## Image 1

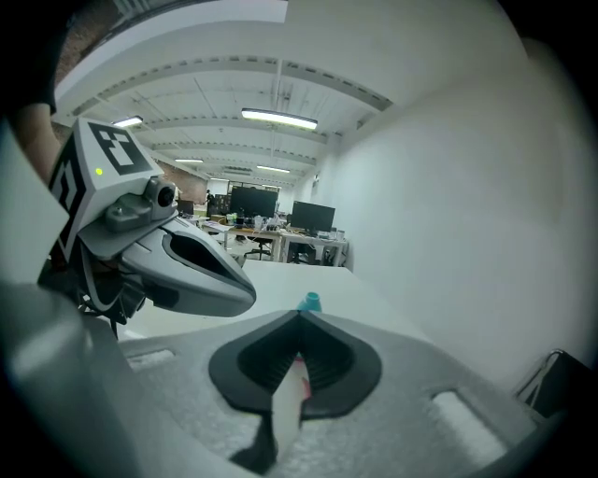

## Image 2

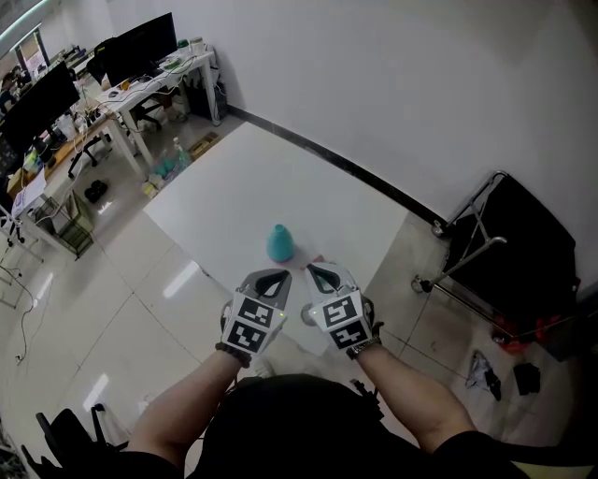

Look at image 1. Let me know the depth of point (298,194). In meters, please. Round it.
4.8 meters
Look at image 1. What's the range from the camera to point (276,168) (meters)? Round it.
4.2 meters
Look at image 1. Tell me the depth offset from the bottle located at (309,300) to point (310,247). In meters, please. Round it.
2.2 meters
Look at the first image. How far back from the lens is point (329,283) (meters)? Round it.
0.6 meters
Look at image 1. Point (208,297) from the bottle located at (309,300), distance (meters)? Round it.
0.2 meters
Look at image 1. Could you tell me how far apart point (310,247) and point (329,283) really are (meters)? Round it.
1.8 meters
